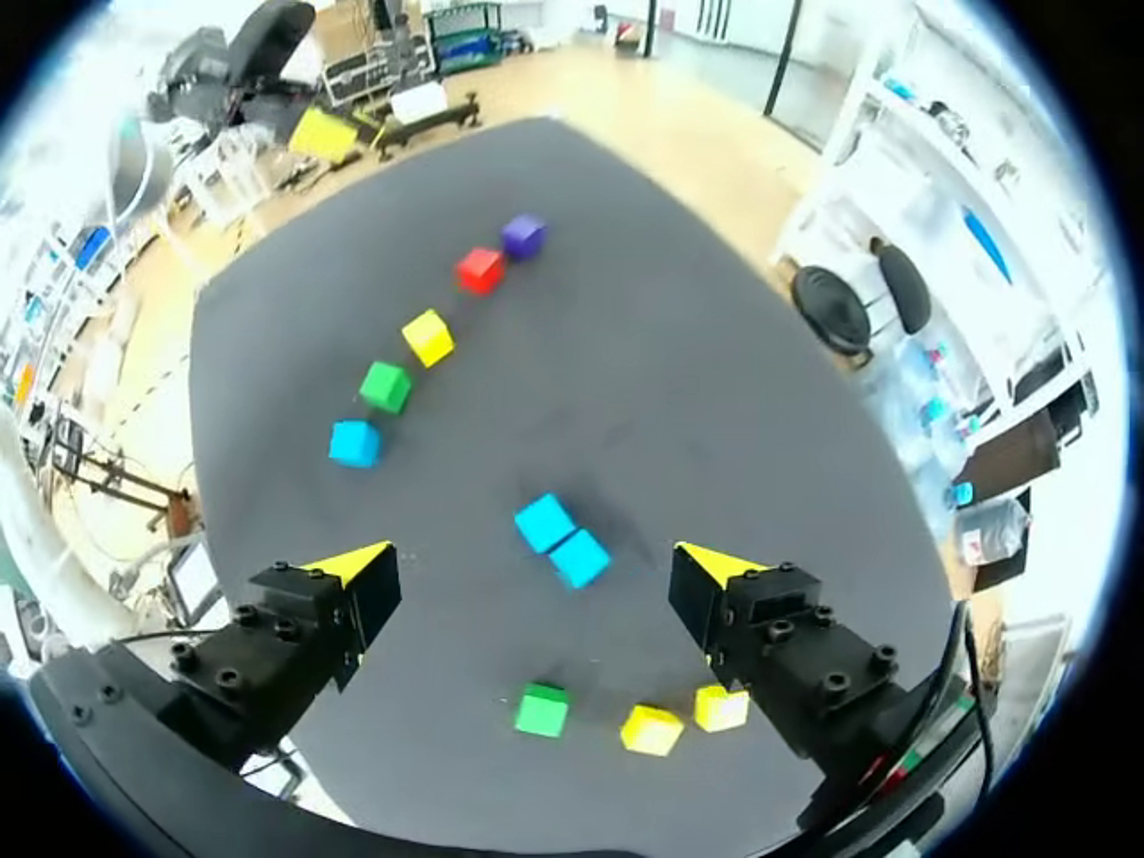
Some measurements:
If the two objects were slid sideways until they lined up along the camera's line of sight, which would be blocked from view, the yellow cube located at column 426, row 335 or the green cube located at column 542, row 714? Format: JSON
Answer: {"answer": "the yellow cube"}
Compared with the green cube located at column 542, row 714, does the yellow cube located at column 426, row 335 need the focus ring turned more toward minimum focus? Format: JSON
Answer: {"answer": "no"}
Sweeping a ruler's edge bottom-to-top across the picture, which object does it meet first, the yellow cube located at column 426, row 335 or the blue cube located at column 542, row 522? Format: JSON
Answer: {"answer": "the blue cube"}
